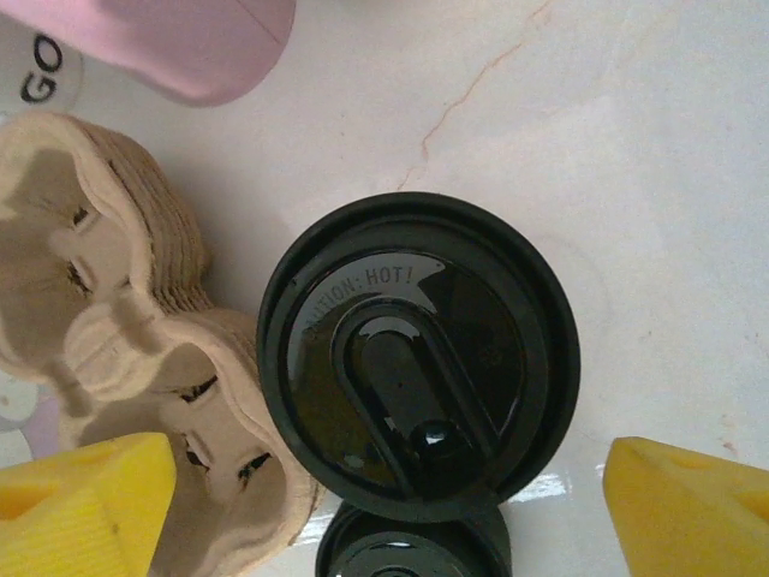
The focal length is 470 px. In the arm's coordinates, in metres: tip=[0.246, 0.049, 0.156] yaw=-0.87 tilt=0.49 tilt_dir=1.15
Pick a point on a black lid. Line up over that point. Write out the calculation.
Black lid: pixel (421, 361)
Spot straight below the gripper: (407, 426)
Offset right in the picture ~ 0.004 m
Offset up in the picture ~ 0.016 m
Picture right, in the arm's axes = (cos(yaw), sin(yaw)) = (cos(-0.87), sin(-0.87)) = (0.645, -0.764)
Picture up, in the arm's axes = (-sin(yaw), cos(yaw)) = (0.764, 0.645)
Move = offset right * picture right + offset up * picture up = 0.004 * (0.645, -0.764) + 0.016 * (0.764, 0.645) = (0.015, 0.007) m
Target = tip + move = (0.246, 0.049) + (0.015, 0.007) = (0.261, 0.056) m
Distance to move = sqrt(0.015**2 + 0.007**2) = 0.017 m
Lined up to begin with (within 0.02 m)? 0.017 < 0.02, so yes
